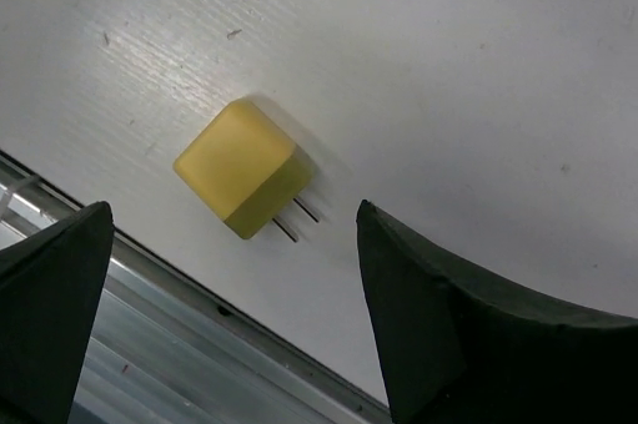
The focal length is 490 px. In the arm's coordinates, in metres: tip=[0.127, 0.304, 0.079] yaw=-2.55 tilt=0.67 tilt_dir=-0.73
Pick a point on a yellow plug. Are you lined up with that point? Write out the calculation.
Yellow plug: pixel (244, 165)
Where the gripper would land, going straight down: (258, 178)
Offset right in the picture ≈ -0.007 m
Offset up in the picture ≈ 0.004 m
Picture right, in the arm's axes = (cos(yaw), sin(yaw)) = (cos(-2.55), sin(-2.55)) = (-0.830, -0.558)
Picture up, in the arm's axes = (-sin(yaw), cos(yaw)) = (0.558, -0.830)
Move = offset right × picture right + offset up × picture up = -0.007 × (-0.830, -0.558) + 0.004 × (0.558, -0.830) = (0.008, 0.001) m
Goal = tip + move = (0.127, 0.304) + (0.008, 0.001) = (0.135, 0.305) m
Distance to move = √(0.008² + 0.001²) = 0.008 m
Lined up (within 0.02 m)? 0.008 < 0.02, so yes
